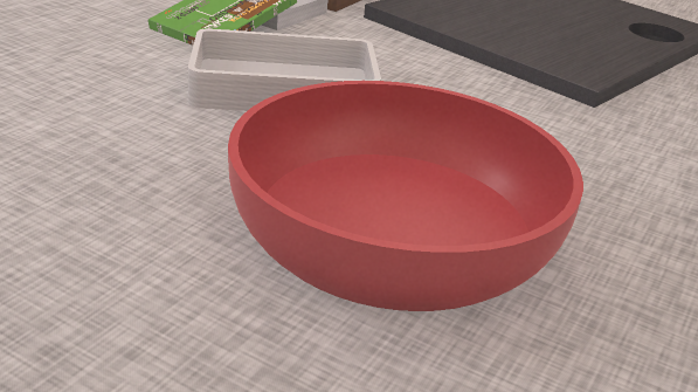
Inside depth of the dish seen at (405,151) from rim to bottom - 3.3 centimetres
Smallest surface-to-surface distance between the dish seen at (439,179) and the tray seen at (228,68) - 3.6 centimetres
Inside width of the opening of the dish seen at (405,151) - 13.8 centimetres
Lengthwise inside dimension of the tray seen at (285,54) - 9.7 centimetres
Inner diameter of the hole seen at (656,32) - 3.9 centimetres
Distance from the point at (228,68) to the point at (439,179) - 16.1 centimetres
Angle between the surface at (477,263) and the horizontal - 88 degrees
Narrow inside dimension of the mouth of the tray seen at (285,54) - 5.9 centimetres
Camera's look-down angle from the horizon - 31 degrees
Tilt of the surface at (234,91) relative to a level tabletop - 90 degrees
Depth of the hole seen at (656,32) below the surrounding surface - 0.9 centimetres
